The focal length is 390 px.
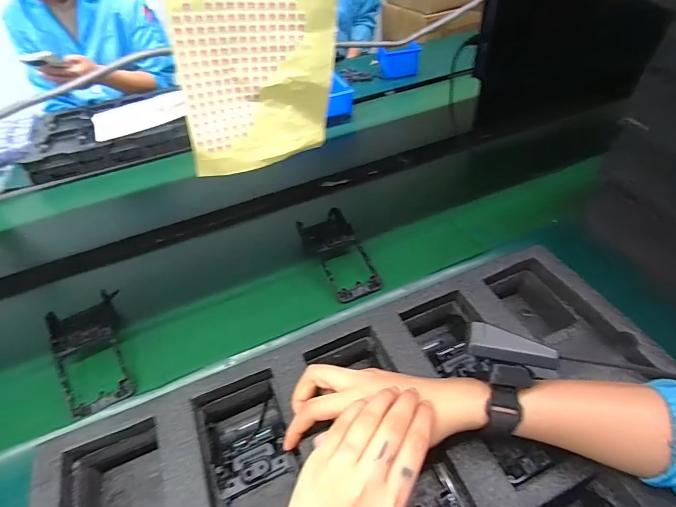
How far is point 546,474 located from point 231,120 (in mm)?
396

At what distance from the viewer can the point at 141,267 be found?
66.7 cm

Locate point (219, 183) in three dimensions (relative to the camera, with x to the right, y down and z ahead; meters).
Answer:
(-0.317, -0.188, 1.033)

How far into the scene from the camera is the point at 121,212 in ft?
3.308

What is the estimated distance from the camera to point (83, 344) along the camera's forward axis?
20.18 inches

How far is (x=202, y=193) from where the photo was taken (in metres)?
1.046

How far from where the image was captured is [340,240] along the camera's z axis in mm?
613

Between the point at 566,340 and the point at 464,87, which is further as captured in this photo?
the point at 464,87

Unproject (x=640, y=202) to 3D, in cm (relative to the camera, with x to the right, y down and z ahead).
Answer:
(42.2, -7.2, 53.9)

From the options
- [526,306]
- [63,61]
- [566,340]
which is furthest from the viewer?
[63,61]

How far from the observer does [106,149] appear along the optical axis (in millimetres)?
905

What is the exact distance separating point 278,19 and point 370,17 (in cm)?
151.2

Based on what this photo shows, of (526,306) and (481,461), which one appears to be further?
(526,306)

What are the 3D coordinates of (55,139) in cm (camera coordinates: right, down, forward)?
(-68.0, -27.3, 92.8)

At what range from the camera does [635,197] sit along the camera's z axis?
548mm

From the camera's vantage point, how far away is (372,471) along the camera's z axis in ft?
0.851

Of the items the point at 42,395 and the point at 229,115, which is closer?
the point at 229,115

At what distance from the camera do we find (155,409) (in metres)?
0.373

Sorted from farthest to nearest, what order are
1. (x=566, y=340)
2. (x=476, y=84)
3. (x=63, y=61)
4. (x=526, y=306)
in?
(x=63, y=61) → (x=476, y=84) → (x=526, y=306) → (x=566, y=340)

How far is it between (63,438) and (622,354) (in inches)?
21.98

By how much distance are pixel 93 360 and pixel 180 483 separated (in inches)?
11.04

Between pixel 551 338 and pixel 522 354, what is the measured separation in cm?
18.1

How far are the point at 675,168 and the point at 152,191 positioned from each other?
3.445 ft
